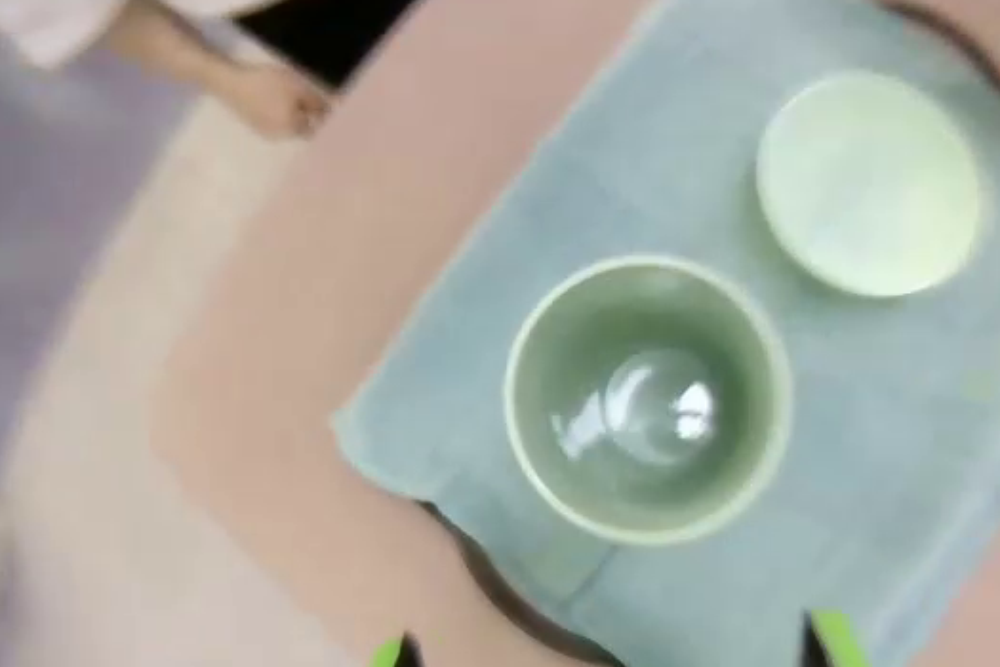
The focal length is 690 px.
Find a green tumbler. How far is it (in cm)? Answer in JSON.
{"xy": [648, 403], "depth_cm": 36.3}
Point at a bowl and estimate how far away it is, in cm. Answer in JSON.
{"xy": [871, 180], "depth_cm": 30.3}
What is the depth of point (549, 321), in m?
0.221
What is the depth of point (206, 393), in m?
0.416
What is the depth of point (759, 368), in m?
0.231
